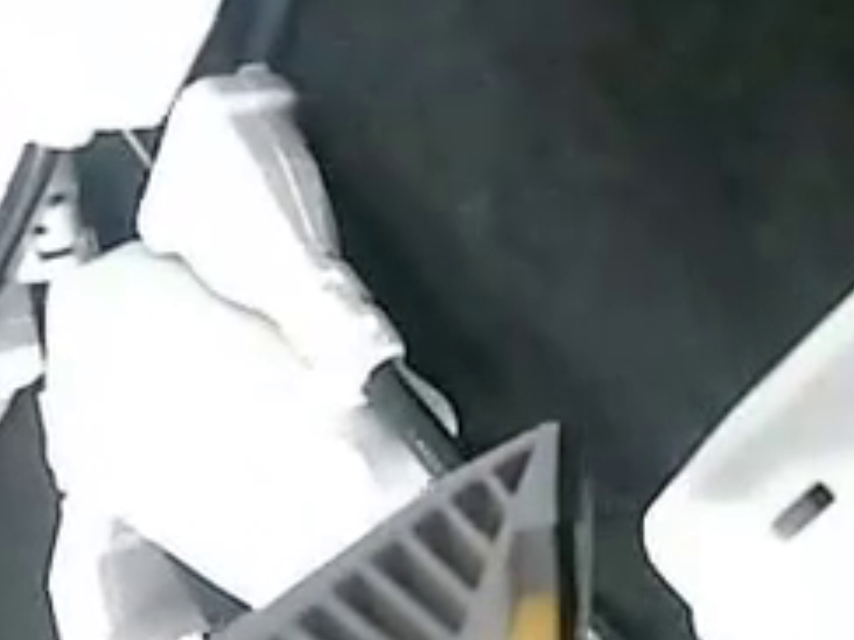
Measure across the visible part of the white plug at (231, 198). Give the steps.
Actual size: about 3.2 cm
Edges: (184, 91), (298, 351)
Apparent size = sqrt((298 - 184)^2 + (351 - 91)^2) = 284 px
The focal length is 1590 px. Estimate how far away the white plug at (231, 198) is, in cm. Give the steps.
Distance = focal length * actual size / apparent size = 1590 * 3.2 / 284 = 17.9 cm
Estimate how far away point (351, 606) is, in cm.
10.4
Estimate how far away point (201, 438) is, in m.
0.179
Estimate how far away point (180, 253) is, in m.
0.183
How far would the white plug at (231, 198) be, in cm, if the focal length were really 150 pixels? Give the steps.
Distance = focal length * actual size / apparent size = 150 * 3.2 / 284 = 1.7 cm
